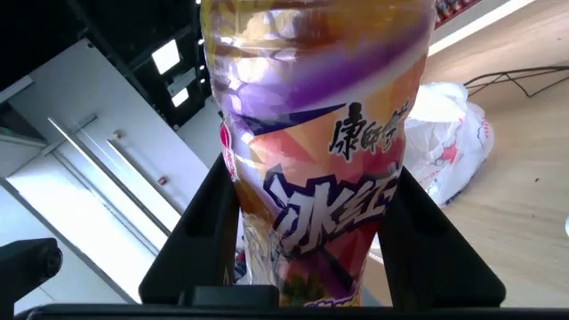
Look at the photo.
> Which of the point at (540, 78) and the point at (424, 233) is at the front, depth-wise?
the point at (424, 233)
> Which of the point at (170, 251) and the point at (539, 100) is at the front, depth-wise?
the point at (170, 251)
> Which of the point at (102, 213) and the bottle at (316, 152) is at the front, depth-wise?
the bottle at (316, 152)
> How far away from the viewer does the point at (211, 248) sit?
76 mm
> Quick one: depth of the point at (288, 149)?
73 mm
